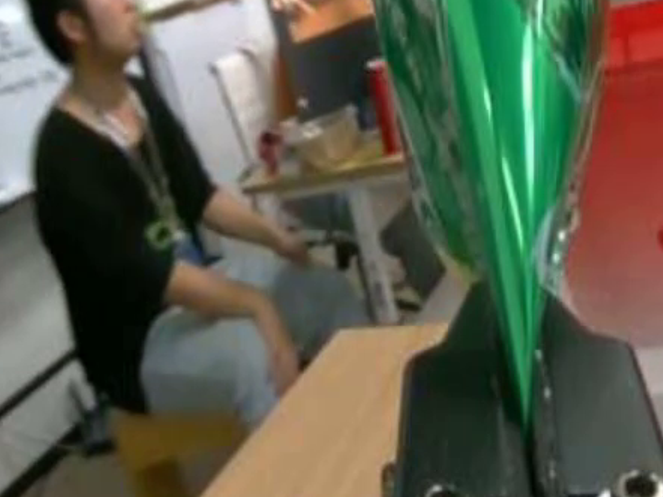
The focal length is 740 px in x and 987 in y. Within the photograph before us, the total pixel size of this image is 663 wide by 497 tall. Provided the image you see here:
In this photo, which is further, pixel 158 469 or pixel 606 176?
pixel 158 469

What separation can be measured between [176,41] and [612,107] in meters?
2.907

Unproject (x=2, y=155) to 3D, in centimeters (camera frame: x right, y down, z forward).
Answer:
(-103.4, -22.0, 252.5)

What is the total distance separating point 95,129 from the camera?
5.943 ft

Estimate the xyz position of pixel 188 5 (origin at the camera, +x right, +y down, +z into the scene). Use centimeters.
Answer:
(-54.5, -71.8, 302.5)

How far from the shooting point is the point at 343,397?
815 millimetres

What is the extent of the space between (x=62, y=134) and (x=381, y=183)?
0.756 metres

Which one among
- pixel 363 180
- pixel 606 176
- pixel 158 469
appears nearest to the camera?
pixel 606 176

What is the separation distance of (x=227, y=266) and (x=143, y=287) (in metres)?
0.312

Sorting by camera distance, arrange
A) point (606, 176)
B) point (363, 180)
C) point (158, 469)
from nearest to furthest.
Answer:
1. point (606, 176)
2. point (363, 180)
3. point (158, 469)

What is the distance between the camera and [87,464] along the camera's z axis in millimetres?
2830

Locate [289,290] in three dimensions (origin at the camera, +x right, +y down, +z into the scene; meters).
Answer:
(-0.102, 0.088, 2.002)

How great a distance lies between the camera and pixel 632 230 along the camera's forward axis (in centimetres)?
33.2

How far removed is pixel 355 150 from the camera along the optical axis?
157.8 centimetres

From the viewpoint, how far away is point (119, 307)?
178.2cm

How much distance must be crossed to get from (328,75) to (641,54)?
1224 millimetres

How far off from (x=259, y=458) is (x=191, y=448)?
3.840ft

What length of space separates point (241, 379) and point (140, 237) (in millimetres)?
347

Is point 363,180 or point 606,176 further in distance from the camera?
point 363,180

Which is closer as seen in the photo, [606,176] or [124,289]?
[606,176]

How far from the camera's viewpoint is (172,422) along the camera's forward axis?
6.188ft

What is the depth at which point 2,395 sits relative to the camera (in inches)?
107.61

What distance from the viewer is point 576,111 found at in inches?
4.70
